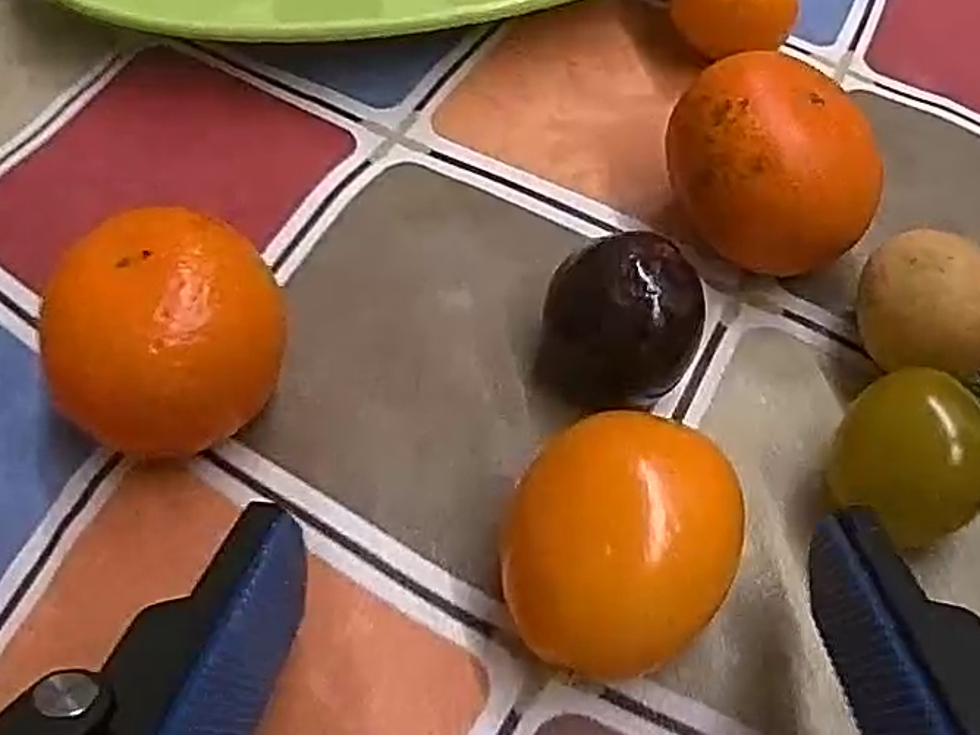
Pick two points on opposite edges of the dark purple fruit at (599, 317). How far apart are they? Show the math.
Real size ≈ 2.5 cm
Endpoints: (543, 310), (702, 330)
Size in pixels = √((702 − 543)² + (330 − 310)²) = 160 px
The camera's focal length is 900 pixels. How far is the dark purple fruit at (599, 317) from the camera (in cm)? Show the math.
Distance from the camera = focal length × real size / size in pixels = 900 × 2.5 / 160 = 14.1 cm
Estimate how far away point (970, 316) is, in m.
0.137
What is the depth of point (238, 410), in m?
0.128
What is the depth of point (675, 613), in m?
0.108
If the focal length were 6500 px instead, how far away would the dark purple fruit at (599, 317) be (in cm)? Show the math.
Distance from the camera = focal length × real size / size in pixels = 6500 × 2.5 / 160 = 101.6 cm
